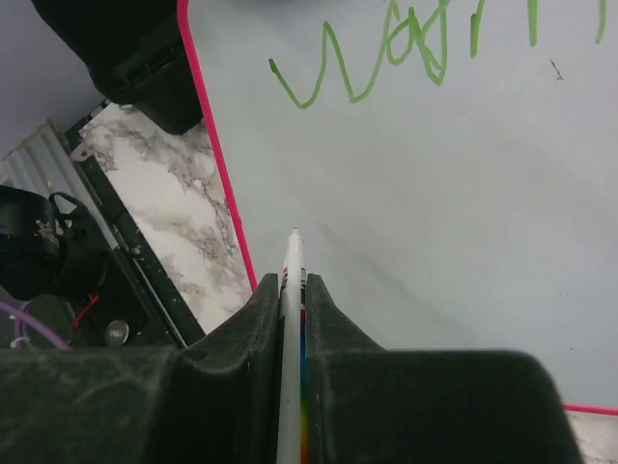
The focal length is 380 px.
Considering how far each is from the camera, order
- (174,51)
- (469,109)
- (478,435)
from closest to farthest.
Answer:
(478,435) → (469,109) → (174,51)

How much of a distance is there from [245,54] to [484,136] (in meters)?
0.13

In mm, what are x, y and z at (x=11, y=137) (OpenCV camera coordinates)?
(-455, -146, 567)

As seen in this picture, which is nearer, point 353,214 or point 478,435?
point 478,435

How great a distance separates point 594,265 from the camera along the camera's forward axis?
0.21 meters

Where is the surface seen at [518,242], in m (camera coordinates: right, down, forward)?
(0.117, 0.004, 0.213)

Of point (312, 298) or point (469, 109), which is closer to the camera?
point (312, 298)

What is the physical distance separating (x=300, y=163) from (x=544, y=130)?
0.417 feet

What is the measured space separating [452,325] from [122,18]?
38.5 centimetres

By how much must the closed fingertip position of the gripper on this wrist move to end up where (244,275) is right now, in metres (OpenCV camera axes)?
(-0.063, 0.023, 0.243)

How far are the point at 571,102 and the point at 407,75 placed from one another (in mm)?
78

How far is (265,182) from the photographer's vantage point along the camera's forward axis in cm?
23.3

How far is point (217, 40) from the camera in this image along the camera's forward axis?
7.92 inches

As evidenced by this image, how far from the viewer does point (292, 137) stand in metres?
0.22

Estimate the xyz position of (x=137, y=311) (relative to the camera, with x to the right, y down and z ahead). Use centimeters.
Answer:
(-18.9, 8.4, 40.9)

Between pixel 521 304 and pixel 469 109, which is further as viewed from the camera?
pixel 521 304

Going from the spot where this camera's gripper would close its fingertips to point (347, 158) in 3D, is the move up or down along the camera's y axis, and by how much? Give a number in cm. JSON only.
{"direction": "up", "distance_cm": 6.3}

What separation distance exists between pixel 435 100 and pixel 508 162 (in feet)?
0.17

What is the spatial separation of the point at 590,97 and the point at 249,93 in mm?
170

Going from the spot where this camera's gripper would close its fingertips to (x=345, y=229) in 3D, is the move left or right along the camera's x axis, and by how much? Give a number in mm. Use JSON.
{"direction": "right", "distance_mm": 27}

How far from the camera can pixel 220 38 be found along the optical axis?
0.20 metres

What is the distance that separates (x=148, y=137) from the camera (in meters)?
0.50

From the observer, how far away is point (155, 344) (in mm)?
391

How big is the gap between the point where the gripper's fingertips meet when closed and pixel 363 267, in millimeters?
105

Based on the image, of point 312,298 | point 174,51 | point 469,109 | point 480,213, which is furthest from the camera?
point 174,51

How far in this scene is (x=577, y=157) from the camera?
187 millimetres

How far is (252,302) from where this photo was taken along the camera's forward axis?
0.11 metres
